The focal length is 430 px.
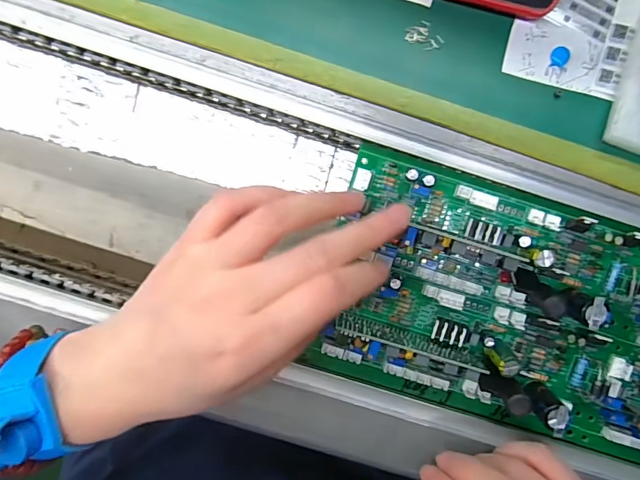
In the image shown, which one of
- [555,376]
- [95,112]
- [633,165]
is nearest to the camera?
[633,165]

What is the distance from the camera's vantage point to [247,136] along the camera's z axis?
1.130ft

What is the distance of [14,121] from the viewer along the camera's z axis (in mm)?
357

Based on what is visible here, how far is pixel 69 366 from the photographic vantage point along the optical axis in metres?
0.192

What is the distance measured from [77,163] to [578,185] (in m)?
0.365

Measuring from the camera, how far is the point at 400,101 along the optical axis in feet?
0.736

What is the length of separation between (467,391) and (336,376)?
0.079 metres

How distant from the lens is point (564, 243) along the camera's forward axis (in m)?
0.235

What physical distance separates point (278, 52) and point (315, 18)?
2.8 cm

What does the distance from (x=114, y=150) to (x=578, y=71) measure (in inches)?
13.04

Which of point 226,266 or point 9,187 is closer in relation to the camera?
point 226,266

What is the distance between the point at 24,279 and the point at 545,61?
32.4 cm

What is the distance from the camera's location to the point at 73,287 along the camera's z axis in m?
0.270

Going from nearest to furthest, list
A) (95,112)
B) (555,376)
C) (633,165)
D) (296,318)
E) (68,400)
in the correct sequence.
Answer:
(296,318), (68,400), (633,165), (555,376), (95,112)

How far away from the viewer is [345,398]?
25.6cm

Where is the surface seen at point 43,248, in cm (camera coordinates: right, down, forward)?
(-22.7, 0.7, 37.6)

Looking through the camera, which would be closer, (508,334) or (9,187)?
(508,334)

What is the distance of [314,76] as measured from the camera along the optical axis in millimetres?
224

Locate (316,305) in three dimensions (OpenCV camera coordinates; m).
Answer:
(-0.001, 0.025, 0.161)

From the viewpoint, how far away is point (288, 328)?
162mm

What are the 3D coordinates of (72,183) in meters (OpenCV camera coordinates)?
(-0.200, -0.046, 0.368)

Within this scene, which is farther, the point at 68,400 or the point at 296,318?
the point at 68,400

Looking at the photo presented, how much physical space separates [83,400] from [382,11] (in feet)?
0.769
